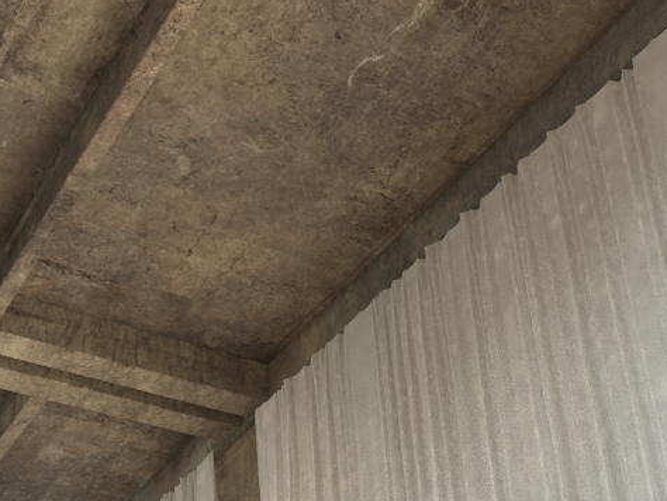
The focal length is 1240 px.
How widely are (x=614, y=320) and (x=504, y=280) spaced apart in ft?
5.16

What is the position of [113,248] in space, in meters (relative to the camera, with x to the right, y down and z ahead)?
(-2.31, -0.02, 13.16)

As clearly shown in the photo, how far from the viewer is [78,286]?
13.6 meters

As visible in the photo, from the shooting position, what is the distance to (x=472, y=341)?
11370 millimetres

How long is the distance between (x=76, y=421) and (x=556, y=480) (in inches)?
312

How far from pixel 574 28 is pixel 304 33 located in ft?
7.62

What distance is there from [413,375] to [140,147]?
3.37 m

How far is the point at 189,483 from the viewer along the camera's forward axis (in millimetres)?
15647

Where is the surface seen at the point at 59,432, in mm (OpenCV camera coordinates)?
(-3608, 2359, 16056)

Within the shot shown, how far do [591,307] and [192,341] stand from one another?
19.1 feet

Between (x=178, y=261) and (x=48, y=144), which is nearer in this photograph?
(x=48, y=144)

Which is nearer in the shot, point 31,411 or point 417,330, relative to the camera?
point 417,330

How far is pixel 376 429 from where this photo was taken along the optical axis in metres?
12.3

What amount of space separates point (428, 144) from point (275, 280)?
2.52m

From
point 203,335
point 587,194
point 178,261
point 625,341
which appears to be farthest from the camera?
point 203,335

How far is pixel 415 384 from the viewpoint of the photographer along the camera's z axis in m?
11.9

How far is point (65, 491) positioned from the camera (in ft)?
57.1

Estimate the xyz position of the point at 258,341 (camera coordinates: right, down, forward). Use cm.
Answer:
(-89, 106, 1472)

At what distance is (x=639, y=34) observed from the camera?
36.0 feet

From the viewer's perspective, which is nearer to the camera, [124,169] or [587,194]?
[587,194]

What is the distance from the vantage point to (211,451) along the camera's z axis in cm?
1578

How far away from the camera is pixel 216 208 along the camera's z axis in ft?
42.0

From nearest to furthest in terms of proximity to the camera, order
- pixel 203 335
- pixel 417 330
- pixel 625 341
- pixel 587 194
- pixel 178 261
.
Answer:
1. pixel 625 341
2. pixel 587 194
3. pixel 417 330
4. pixel 178 261
5. pixel 203 335
